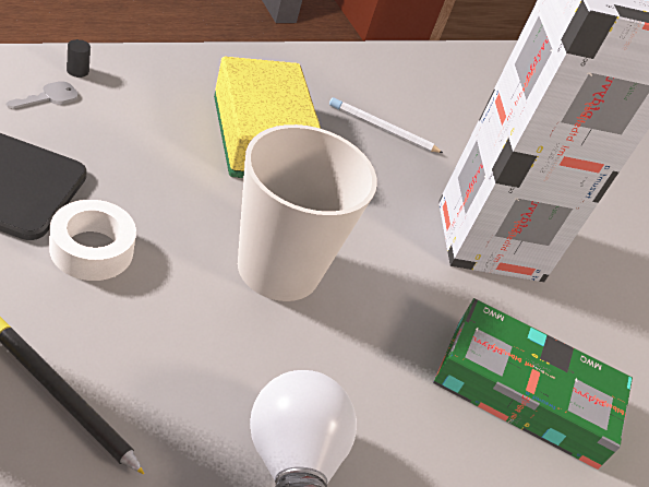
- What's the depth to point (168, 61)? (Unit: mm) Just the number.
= 663
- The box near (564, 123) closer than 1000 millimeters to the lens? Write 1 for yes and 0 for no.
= 1
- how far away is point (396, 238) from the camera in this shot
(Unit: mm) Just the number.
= 584
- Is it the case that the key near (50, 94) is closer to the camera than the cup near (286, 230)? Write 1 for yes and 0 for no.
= 0
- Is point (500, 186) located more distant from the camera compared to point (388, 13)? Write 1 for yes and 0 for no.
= 0
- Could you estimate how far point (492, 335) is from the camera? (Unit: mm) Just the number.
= 502
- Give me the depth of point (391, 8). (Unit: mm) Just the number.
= 2314
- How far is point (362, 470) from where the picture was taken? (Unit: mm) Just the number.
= 444
